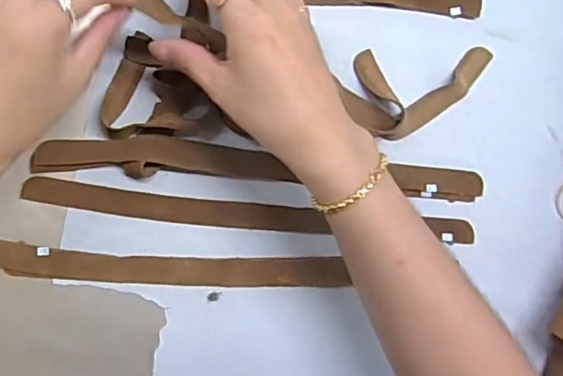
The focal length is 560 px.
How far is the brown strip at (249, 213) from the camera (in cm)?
39.6
